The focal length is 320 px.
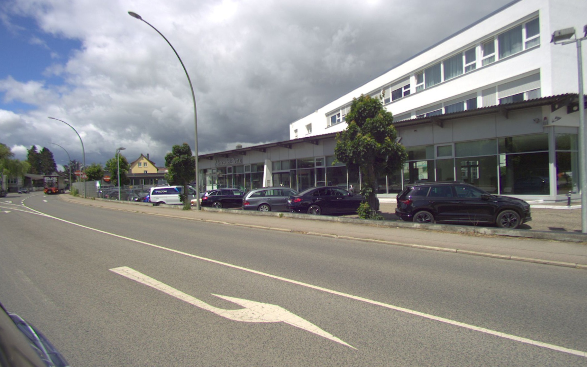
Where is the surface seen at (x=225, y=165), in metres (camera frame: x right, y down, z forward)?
(-8.12, -2.10, 38.27)

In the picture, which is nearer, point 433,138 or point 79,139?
point 433,138

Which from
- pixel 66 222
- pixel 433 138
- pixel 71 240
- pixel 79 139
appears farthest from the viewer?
pixel 79 139

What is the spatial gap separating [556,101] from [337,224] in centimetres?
1323

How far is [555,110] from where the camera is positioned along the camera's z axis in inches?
645

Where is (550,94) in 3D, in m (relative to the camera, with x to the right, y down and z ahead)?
(12.89, -4.35, 16.08)

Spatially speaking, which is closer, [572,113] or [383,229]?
[383,229]

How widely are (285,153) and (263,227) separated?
65.0ft

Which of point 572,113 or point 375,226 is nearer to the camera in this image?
point 375,226

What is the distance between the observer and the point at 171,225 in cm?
1277

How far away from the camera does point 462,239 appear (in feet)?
26.7

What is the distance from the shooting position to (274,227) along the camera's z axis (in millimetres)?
11124

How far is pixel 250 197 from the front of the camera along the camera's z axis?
17.1 m

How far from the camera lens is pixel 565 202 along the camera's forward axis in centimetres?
1599

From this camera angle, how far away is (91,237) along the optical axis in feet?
31.3

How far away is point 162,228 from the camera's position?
454 inches

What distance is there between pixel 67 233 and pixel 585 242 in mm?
14299

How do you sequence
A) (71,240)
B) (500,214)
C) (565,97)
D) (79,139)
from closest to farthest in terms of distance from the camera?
(71,240) → (500,214) → (565,97) → (79,139)

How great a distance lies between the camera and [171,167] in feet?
78.9

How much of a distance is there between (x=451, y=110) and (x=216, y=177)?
27.6 metres

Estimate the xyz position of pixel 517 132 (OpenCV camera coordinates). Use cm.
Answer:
(1218, -271, 1746)

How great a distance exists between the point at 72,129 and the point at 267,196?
36.2 meters

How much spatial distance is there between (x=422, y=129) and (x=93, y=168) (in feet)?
174
